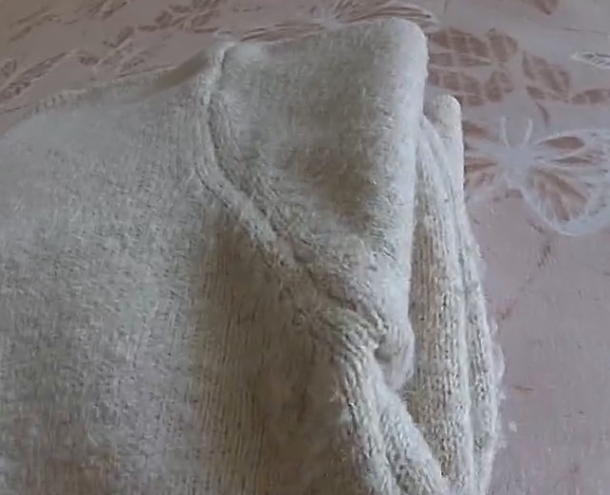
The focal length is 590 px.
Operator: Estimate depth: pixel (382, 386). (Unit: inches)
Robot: Pixel (382, 386) is at a depth of 4.9 in.
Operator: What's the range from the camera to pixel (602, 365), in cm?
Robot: The range from the camera to pixel (602, 365) is 18.1 cm.
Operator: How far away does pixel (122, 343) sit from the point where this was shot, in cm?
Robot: From the lens, pixel (122, 343) is about 15.2 cm away.
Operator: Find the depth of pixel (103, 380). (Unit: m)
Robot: The estimated depth of pixel (103, 380) from the camera is 0.148 m.
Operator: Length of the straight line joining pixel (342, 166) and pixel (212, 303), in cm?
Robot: Pixel (342, 166) and pixel (212, 303) are 5.9 cm apart.
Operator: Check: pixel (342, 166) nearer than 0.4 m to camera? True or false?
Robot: true
